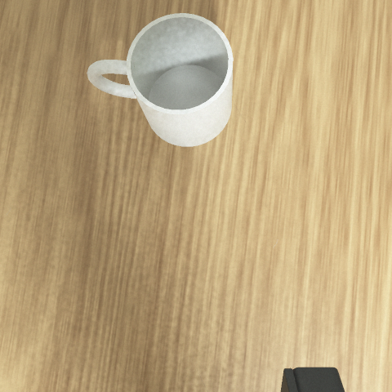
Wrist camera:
Distance, the point at (95, 384) to the mug at (175, 78) in cm? 25.3 cm
What depth does the camera see the point at (105, 4) at in cm? 45.6 cm
Less than 18 cm from the camera: is that where the mug at (175, 78) is? Return a boolean. False
